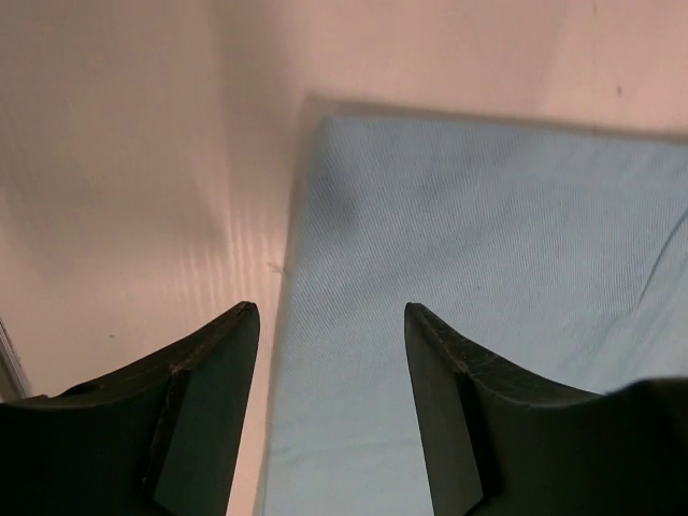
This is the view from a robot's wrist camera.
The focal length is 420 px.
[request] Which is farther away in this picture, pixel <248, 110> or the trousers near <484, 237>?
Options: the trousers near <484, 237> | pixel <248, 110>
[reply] the trousers near <484, 237>
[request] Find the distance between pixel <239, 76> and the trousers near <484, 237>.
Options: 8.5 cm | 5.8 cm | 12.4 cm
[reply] 12.4 cm
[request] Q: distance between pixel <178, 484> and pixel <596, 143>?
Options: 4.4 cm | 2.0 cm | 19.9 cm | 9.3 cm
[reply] 19.9 cm
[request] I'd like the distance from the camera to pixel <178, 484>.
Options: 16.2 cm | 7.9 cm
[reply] 7.9 cm
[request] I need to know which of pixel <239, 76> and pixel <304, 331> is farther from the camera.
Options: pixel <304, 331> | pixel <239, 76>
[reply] pixel <304, 331>
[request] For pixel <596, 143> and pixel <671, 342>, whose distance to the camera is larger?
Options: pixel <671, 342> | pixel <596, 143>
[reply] pixel <671, 342>
